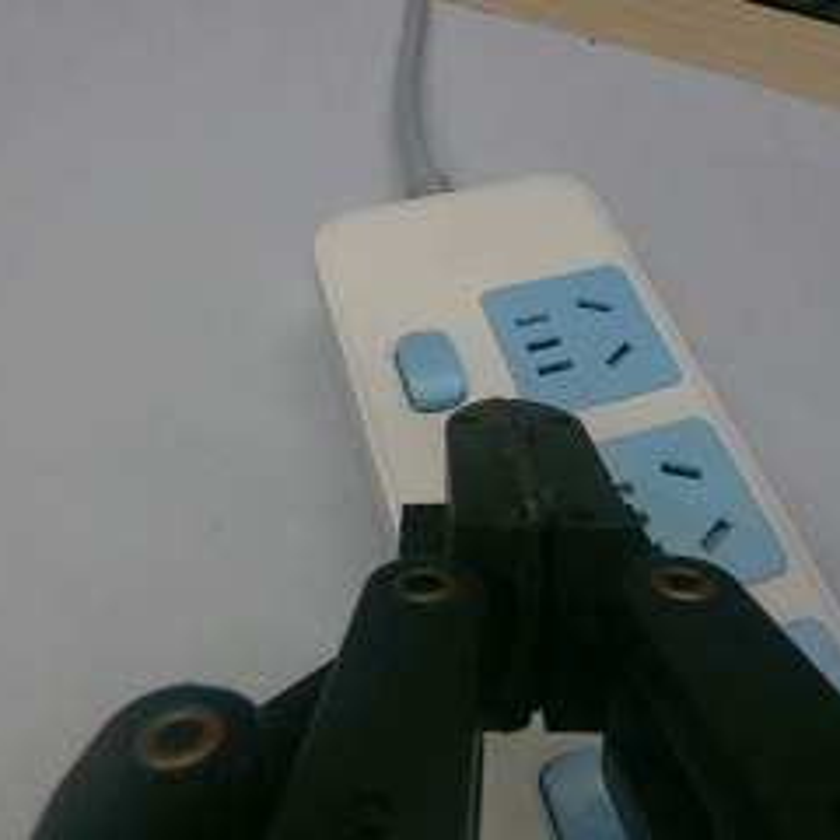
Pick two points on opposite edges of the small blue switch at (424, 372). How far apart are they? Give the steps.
Actual size ≈ 1.3 cm
Endpoints: (401, 380), (460, 360)
Size in the image = √((460 − 401)² + (380 − 360)²) = 62 px
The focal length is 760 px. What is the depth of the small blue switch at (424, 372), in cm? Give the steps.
Distance = focal length × actual size / size in the image = 760 × 1.3 / 62 = 15.9 cm
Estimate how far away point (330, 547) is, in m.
0.166
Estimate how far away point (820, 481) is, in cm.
17.8
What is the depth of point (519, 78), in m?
0.261
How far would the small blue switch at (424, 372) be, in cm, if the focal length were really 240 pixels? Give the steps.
Distance = focal length × actual size / size in the image = 240 × 1.3 / 62 = 5.0 cm
